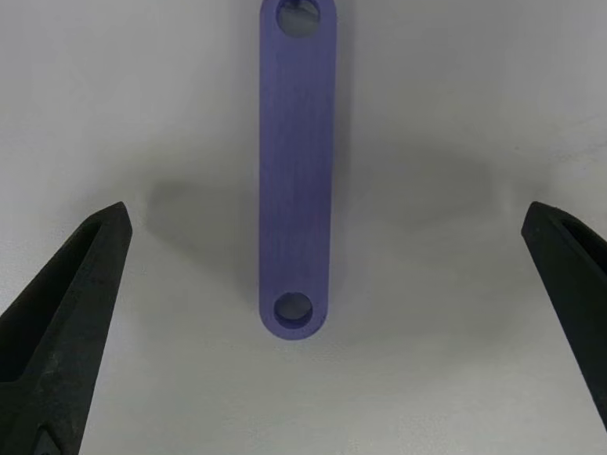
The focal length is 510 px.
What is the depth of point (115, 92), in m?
0.129
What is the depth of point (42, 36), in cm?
12.7
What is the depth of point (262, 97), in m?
0.120
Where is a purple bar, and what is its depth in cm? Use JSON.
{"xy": [298, 160], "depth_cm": 12.3}
